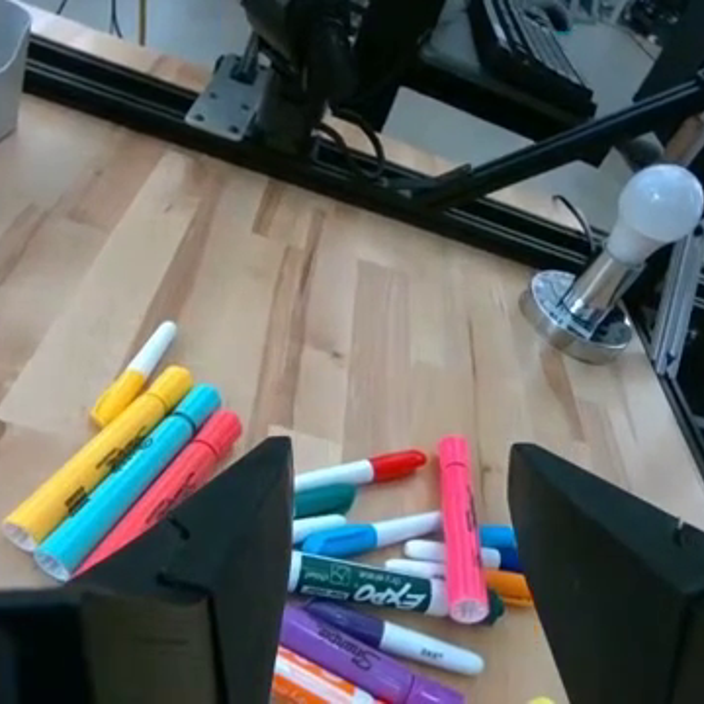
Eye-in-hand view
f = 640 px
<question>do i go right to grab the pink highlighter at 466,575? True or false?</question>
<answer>True</answer>
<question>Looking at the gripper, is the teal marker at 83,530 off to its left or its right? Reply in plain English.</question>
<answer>From what I can see, left.</answer>
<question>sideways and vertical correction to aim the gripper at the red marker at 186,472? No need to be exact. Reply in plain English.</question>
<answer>I'd say 88 millimetres to the left and 96 millimetres down.</answer>
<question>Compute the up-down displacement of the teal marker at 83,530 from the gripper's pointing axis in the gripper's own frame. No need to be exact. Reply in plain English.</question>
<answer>Moving 99 millimetres down aligns it.</answer>
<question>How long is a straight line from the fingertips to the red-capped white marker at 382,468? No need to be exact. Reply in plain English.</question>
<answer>I'd put it at 241 millimetres.</answer>
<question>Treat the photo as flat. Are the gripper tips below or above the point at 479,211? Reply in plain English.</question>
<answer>The gripper tips appear below the point at 479,211 in the photo.</answer>
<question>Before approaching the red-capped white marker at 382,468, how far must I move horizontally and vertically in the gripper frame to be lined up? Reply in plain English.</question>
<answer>To line the gripper up with the red-capped white marker at 382,468 in its own frame, it should move 6 millimetres to the right and 120 millimetres down.</answer>
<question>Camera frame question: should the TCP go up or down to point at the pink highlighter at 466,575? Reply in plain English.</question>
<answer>It has to go down to point at the pink highlighter at 466,575.</answer>
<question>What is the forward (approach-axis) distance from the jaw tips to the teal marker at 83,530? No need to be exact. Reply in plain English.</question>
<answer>About 121 millimetres.</answer>
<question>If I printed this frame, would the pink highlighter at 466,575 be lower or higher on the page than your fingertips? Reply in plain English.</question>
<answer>In the frame, the pink highlighter at 466,575 appears lower than the fingertips.</answer>
